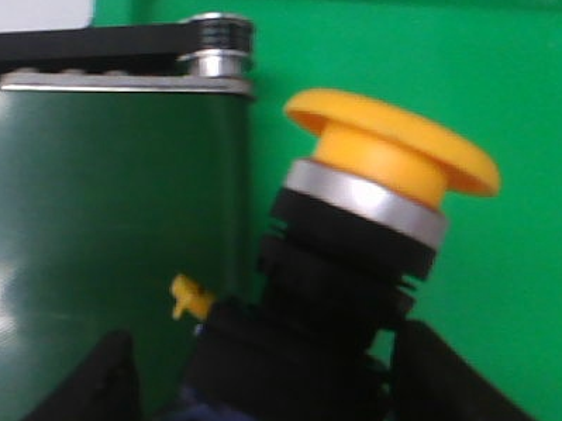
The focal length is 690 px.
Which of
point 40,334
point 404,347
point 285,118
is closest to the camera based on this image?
point 404,347

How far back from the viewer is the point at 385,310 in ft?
0.356

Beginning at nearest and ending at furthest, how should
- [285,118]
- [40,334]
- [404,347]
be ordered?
[404,347] → [40,334] → [285,118]

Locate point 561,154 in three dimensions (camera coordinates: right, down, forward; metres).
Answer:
(0.134, -0.027, 0.337)

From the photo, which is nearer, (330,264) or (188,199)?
(330,264)

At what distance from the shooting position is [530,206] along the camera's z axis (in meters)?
0.329

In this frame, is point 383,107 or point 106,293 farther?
point 106,293

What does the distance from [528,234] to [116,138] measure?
203 millimetres

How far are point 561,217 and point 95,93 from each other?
0.742ft

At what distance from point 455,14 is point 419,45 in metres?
0.025

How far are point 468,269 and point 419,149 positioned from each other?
0.720 feet

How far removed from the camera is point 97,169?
0.213 metres

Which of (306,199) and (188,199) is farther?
(188,199)

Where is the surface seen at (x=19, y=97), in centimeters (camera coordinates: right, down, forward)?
(-8.0, -3.4, 20.9)

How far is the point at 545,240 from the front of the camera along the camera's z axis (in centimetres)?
32.8

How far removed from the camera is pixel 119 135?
0.216 meters

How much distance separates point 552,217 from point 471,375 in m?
0.256

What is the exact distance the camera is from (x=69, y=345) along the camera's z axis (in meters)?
0.206

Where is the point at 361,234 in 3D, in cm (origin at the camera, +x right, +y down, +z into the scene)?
(1.2, 0.4, 10.7)

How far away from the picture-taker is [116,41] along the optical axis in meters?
0.229

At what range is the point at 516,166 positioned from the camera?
330 mm

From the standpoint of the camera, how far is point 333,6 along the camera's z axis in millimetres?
313

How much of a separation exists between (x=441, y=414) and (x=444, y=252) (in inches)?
9.02
